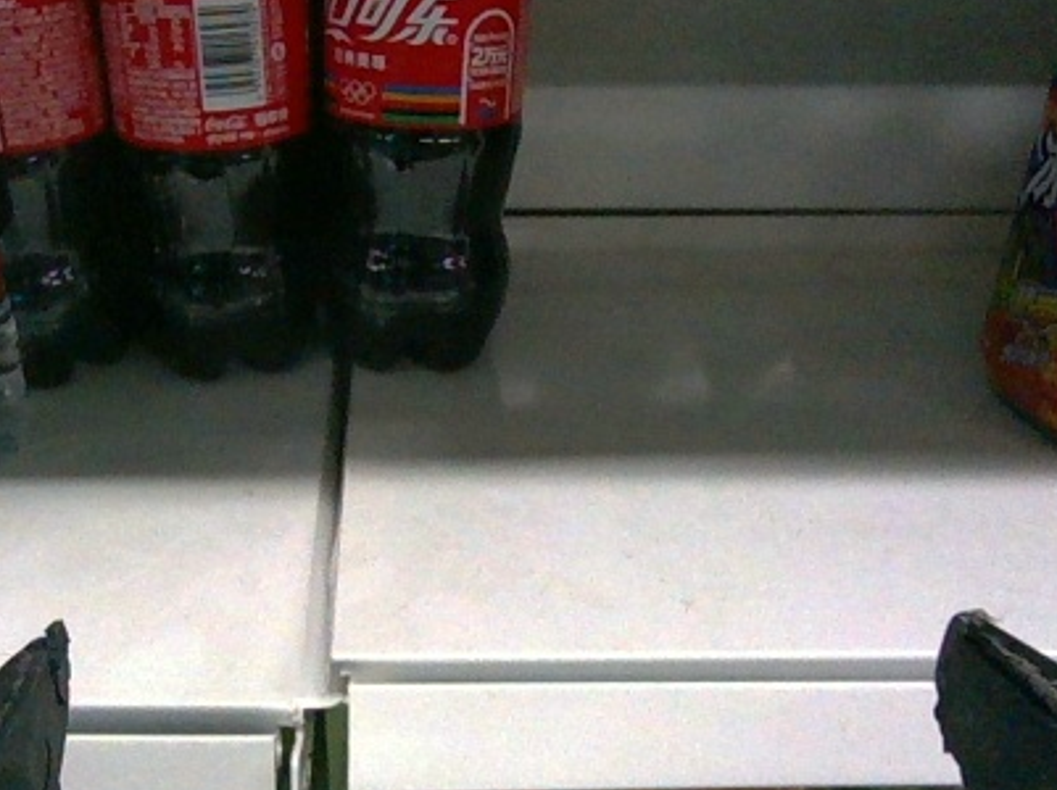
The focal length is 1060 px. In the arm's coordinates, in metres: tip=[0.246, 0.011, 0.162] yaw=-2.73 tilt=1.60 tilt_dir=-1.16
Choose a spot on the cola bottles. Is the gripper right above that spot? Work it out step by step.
Cola bottles: pixel (428, 117)
Where the gripper would land: below the image
Offset right in the image ≈ -0.001 m
Offset up in the image ≈ 0.315 m
Image right, in the arm's axes = (cos(yaw), sin(yaw)) = (cos(-2.73), sin(-2.73)) = (-0.916, -0.400)
Image up, in the arm's axes = (-sin(yaw), cos(yaw)) = (0.400, -0.916)
Move = offset right × image right + offset up × image up = -0.001 × (-0.916, -0.400) + 0.315 × (0.400, -0.916) = (0.127, -0.288) m
Goal = tip + move = (0.246, 0.011) + (0.127, -0.288) = (0.373, -0.277) m
Length of the move = √(0.127² + (-0.288)²) = 0.315 m
Lined up (within 0.02 m)? 0.315 ≥ 0.02, so no
